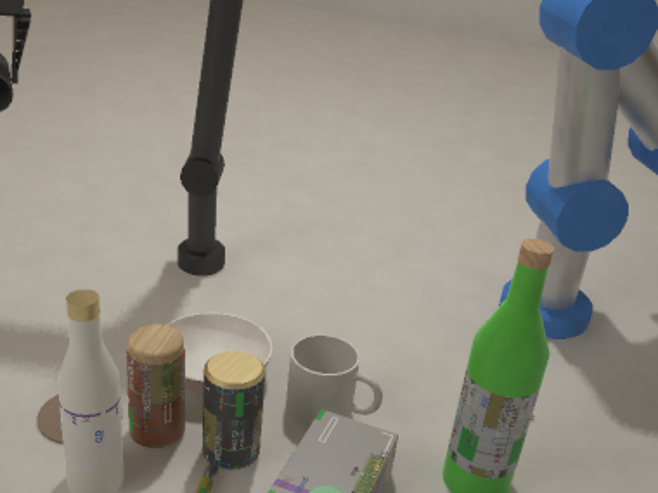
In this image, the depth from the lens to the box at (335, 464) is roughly 80.1cm.
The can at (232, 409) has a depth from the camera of 81.0cm.
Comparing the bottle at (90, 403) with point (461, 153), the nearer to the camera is the bottle at (90, 403).
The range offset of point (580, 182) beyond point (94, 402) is 33.3cm.
